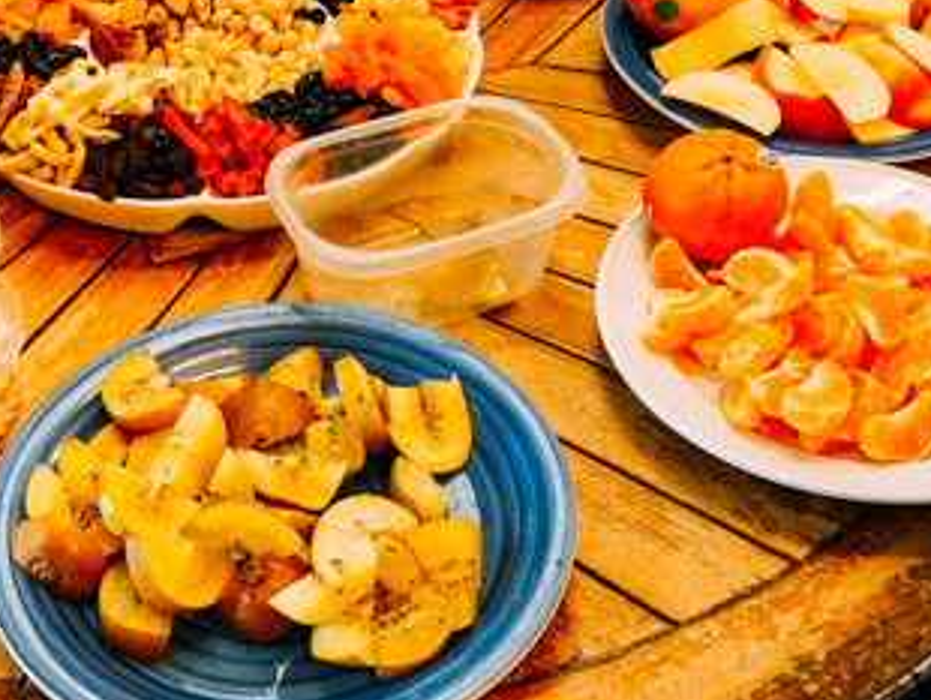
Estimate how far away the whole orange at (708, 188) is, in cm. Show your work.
Edges: (641, 193), (791, 193)
Real size ~ 11.8 cm
Size in the image = 791 - 641 = 150 px
Focal length ~ 1400 px
Distance = focal length * real size / size in the image = 1400 * 11.8 / 150 = 110.1 cm
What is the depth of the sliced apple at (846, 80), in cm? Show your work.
Edges: (814, 42), (879, 119)
Real size ~ 9.3 cm
Size in the image = sqrt((879 - 814)**2 + (119 - 42)**2) = 101 px
Distance = focal length * real size / size in the image = 1400 * 9.3 / 101 = 128.9 cm
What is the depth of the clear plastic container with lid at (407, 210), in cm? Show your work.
Edges: (268, 196), (587, 196)
Real size ~ 26.4 cm
Size in the image = 587 - 268 = 319 px
Distance = focal length * real size / size in the image = 1400 * 26.4 / 319 = 115.9 cm
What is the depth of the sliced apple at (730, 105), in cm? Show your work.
Edges: (666, 81), (779, 127)
Real size ~ 11.3 cm
Size in the image = sqrt((779 - 666)**2 + (127 - 81)**2) = 122 px
Distance = focal length * real size / size in the image = 1400 * 11.3 / 122 = 129.7 cm
